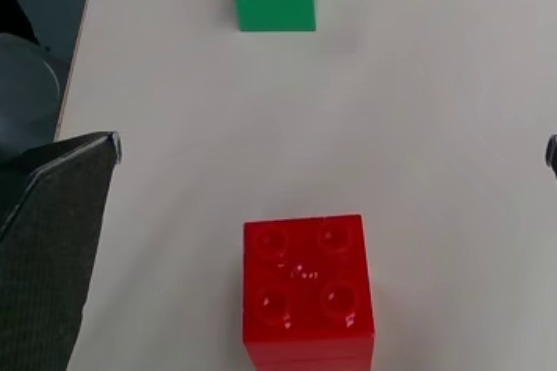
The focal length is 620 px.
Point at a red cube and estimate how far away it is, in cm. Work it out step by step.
Pixel: (307, 290)
Opposite edges: (242, 301), (370, 293)
Apparent size = √((370 - 242)² + (301 - 293)²) = 128 px
True size ≈ 3.0 cm
Depth = focal length · true size / apparent size = 620 · 3.0 / 128 = 14.5 cm
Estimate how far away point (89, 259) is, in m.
0.088
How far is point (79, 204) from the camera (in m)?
0.082
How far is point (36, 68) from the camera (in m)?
0.423
